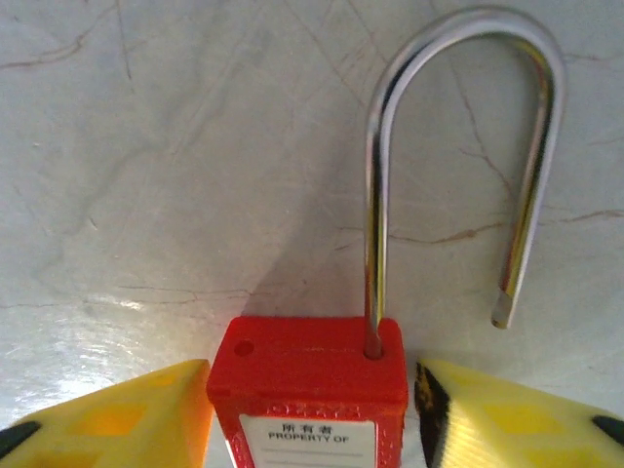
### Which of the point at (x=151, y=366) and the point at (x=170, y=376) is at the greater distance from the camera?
For the point at (x=151, y=366) versus the point at (x=170, y=376), the deeper object is the point at (x=151, y=366).

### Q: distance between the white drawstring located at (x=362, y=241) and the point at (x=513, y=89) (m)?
There isn't a white drawstring in this view.

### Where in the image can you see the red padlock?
(x=307, y=380)

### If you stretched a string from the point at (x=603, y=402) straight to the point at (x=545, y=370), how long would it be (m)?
The direct distance between the point at (x=603, y=402) and the point at (x=545, y=370) works out to 0.019 m.

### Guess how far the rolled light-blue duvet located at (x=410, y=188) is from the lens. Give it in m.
This image doesn't seem to have a rolled light-blue duvet in it.

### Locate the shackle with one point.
(x=371, y=195)

